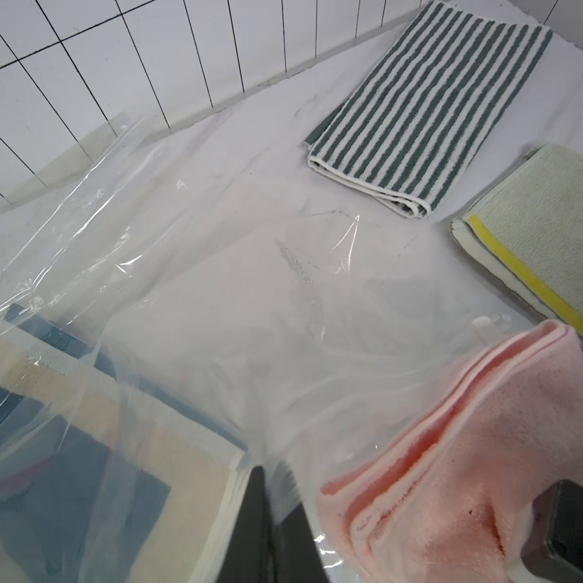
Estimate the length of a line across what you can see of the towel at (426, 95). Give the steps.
Physical size: about 17.7 cm
Edge pixels: (378, 62), (485, 136)
Size in the image = sqrt((485 - 378)^2 + (136 - 62)^2) = 130 px
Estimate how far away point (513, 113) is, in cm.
41.1
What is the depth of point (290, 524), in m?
0.070
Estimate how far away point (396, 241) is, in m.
0.364
